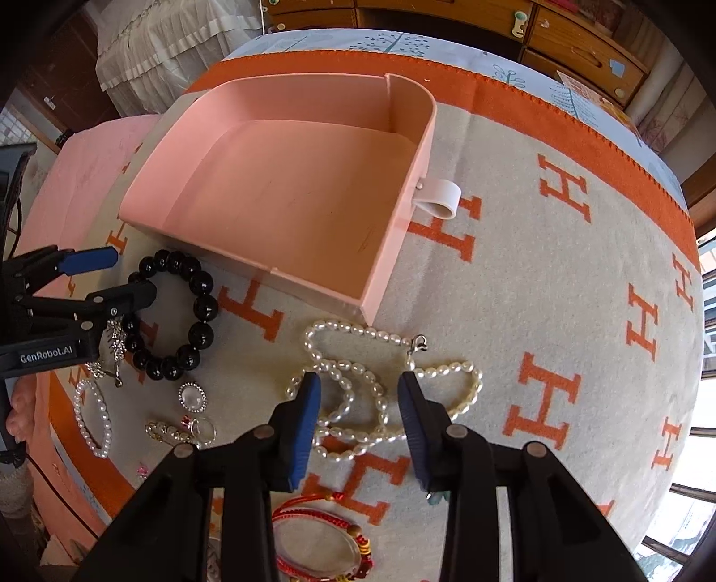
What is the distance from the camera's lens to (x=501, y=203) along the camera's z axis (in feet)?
0.465

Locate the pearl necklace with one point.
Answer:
[358,403]

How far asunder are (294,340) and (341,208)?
0.252 ft

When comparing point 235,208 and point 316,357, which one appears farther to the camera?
point 235,208

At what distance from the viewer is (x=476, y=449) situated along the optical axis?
0.067m

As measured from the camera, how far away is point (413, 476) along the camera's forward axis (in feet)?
0.384

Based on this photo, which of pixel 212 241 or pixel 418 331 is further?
pixel 212 241

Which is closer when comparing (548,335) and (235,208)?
(548,335)

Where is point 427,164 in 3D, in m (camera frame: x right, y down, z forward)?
(0.037, -0.079, 0.131)

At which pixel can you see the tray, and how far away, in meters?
[356, 216], 0.145 meters

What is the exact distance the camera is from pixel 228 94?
14.2 centimetres

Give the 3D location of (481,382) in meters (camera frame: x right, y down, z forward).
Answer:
(0.061, 0.036, 0.123)

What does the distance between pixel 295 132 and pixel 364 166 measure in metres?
0.065

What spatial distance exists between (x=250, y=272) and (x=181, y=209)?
0.109 m

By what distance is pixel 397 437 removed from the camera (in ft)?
0.401

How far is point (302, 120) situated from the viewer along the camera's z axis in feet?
0.546

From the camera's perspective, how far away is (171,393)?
13.8 centimetres

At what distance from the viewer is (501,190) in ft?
0.470

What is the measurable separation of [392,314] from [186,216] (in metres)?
0.159
